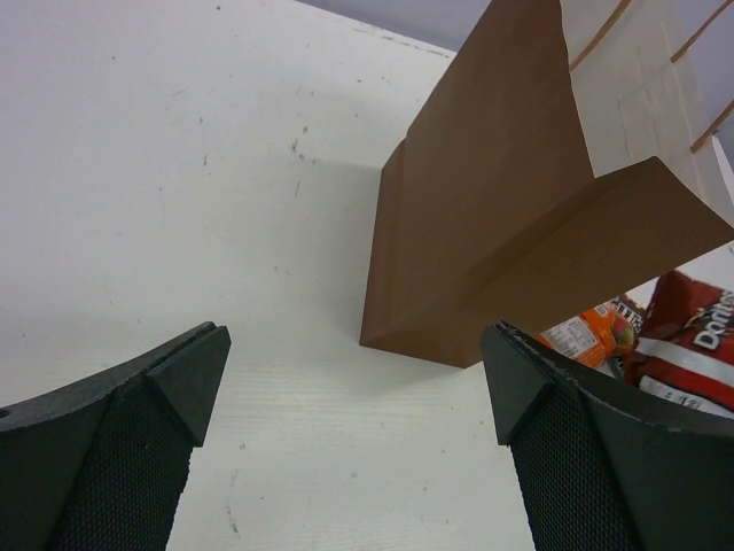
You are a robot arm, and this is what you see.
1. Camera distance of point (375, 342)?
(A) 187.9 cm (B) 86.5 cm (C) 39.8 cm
(C) 39.8 cm
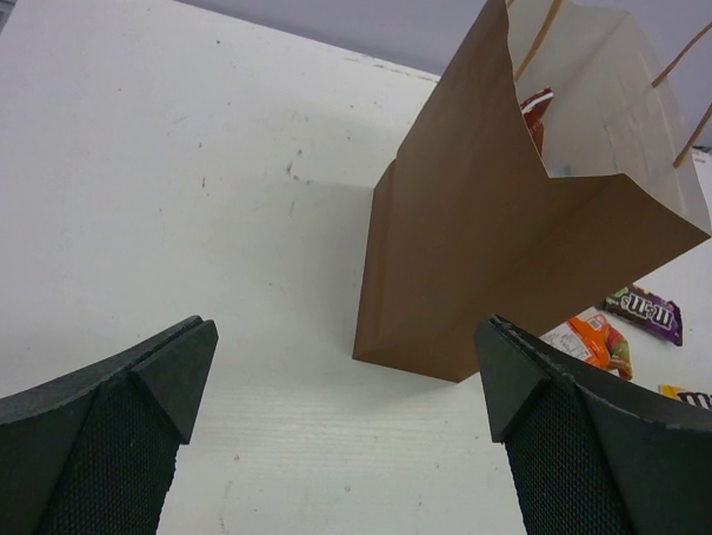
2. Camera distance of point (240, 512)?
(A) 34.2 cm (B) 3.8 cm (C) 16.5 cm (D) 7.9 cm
(A) 34.2 cm
